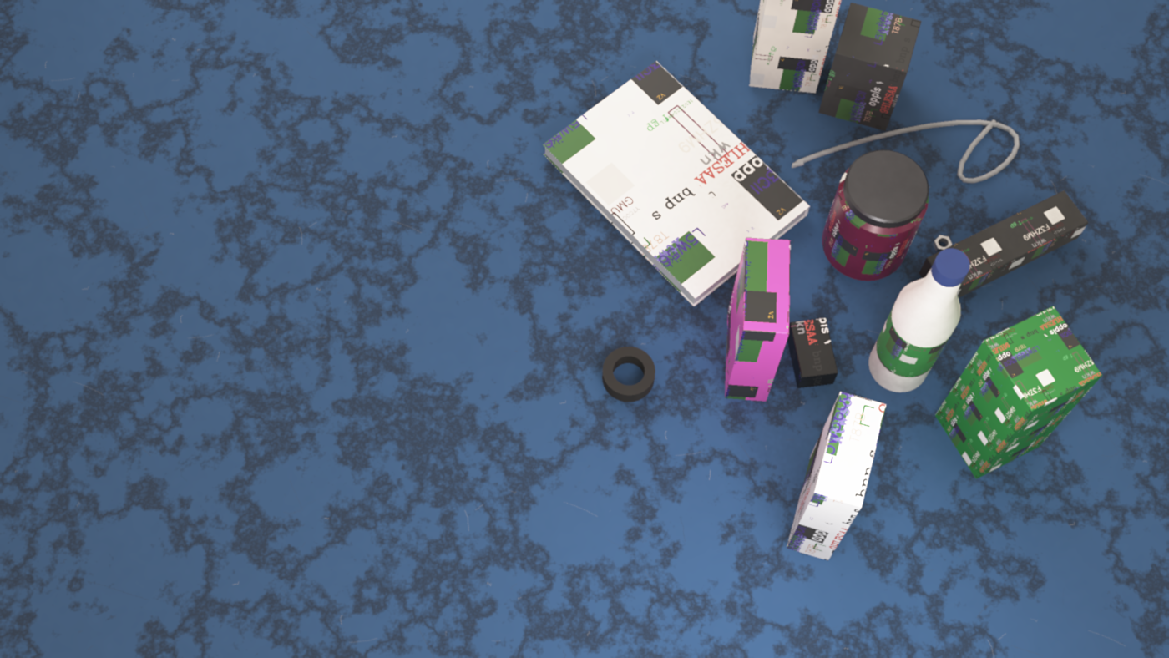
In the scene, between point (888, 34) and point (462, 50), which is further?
point (462, 50)

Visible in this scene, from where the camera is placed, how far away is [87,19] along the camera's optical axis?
164.5 cm

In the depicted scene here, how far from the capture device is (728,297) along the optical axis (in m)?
1.511

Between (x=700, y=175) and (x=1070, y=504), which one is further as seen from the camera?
(x=700, y=175)

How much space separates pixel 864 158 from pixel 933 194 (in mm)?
167

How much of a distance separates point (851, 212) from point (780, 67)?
0.765ft

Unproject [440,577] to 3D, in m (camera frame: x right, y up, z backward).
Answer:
(-0.138, -0.237, -1.388)

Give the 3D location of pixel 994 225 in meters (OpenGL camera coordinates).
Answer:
(0.426, 0.108, -1.506)

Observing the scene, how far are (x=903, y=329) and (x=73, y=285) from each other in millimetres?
844

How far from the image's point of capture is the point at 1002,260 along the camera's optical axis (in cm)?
149.0

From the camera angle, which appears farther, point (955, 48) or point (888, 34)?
point (955, 48)

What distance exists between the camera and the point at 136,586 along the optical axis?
1381 mm

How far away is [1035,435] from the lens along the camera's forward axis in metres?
1.377

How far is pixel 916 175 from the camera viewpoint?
142.3cm

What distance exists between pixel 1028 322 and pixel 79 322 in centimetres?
93.6

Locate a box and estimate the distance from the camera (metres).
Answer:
[869, 66], 1.501 metres

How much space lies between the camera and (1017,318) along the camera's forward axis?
150.4cm

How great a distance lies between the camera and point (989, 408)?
4.383 feet
